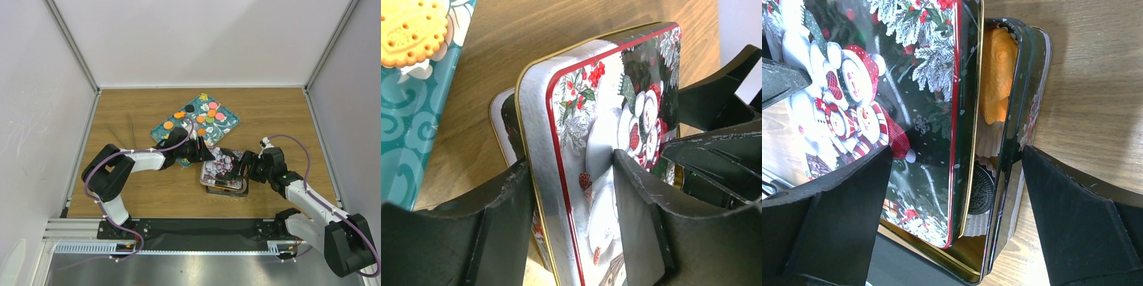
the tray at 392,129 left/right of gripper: left
